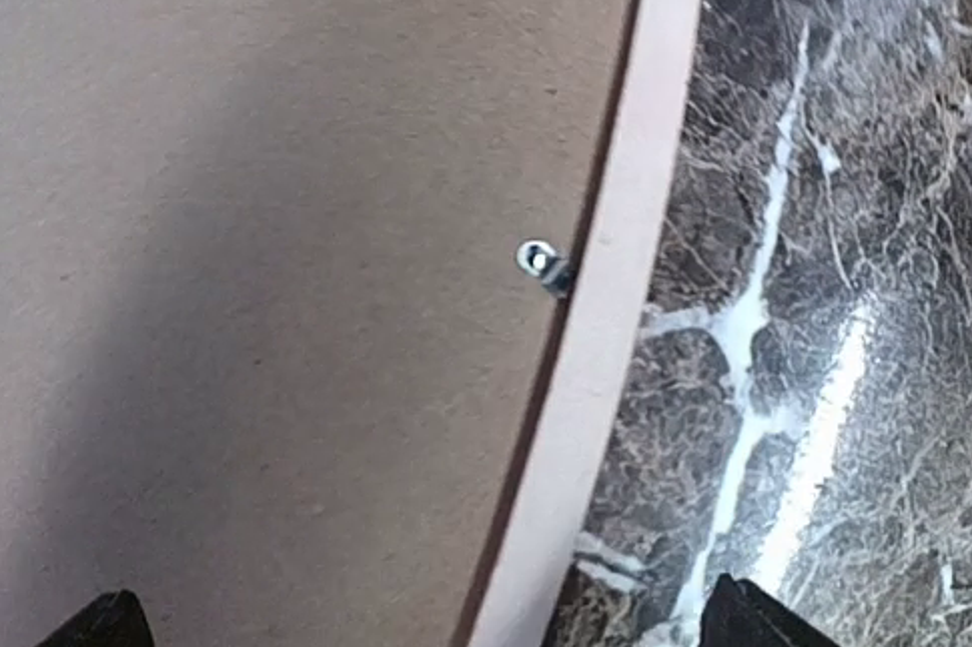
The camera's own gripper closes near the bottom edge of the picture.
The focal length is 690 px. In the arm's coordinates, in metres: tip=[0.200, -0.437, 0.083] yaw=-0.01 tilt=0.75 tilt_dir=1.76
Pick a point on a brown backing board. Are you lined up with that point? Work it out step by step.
Brown backing board: pixel (177, 323)
Spot straight below the gripper: (477, 577)
Gap right in the picture: about -0.084 m
Gap up in the picture: about 0.067 m
Picture right, in the arm's axes = (cos(yaw), sin(yaw)) = (cos(-0.01), sin(-0.01)) = (1.000, -0.010)
Picture up, in the arm's axes = (-sin(yaw), cos(yaw)) = (0.010, 1.000)
Move = gap right * picture right + gap up * picture up = -0.084 * (1.000, -0.010) + 0.067 * (0.010, 1.000) = (-0.083, 0.068) m
New position = tip + move = (0.200, -0.437) + (-0.083, 0.068) = (0.117, -0.369) m
Length of the move = sqrt((-0.083)^2 + 0.068^2) = 0.107 m
Lined up (within 0.02 m)? 0.107 >= 0.02, so no
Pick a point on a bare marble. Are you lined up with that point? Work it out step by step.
Bare marble: pixel (840, 419)
Spot straight below the gripper: (477, 577)
Gap right in the picture: about 0.094 m
Gap up in the picture: about 0.032 m
Picture right, in the arm's axes = (cos(yaw), sin(yaw)) = (cos(-0.01), sin(-0.01)) = (1.000, -0.010)
Picture up, in the arm's axes = (-sin(yaw), cos(yaw)) = (0.010, 1.000)
Move = gap right * picture right + gap up * picture up = 0.094 * (1.000, -0.010) + 0.032 * (0.010, 1.000) = (0.094, 0.031) m
New position = tip + move = (0.200, -0.437) + (0.094, 0.031) = (0.294, -0.406) m
Length of the move = sqrt(0.094^2 + 0.031^2) = 0.099 m
Lined up (within 0.02 m)? 0.099 >= 0.02, so no
